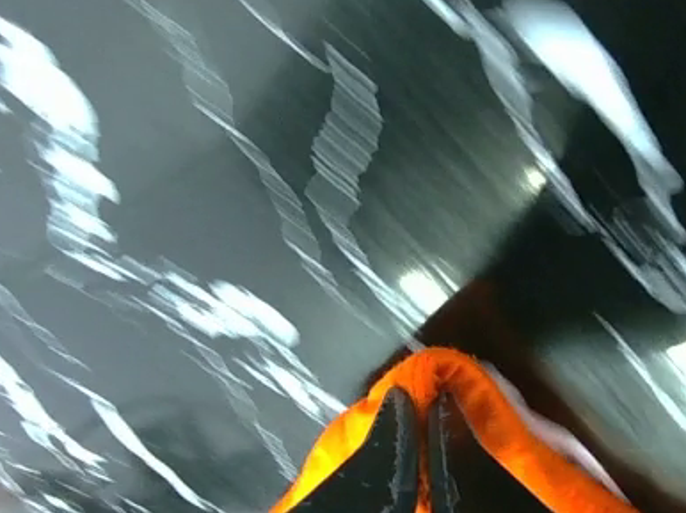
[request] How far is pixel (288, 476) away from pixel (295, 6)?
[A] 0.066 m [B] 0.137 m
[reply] B
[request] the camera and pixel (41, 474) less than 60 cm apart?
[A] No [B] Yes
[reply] B
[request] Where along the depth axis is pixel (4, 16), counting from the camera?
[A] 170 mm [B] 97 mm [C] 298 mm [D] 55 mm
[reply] A
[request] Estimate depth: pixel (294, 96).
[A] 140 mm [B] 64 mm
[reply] A
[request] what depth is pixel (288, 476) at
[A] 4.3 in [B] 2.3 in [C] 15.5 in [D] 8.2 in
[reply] D
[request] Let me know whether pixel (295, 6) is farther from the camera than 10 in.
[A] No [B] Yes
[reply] A
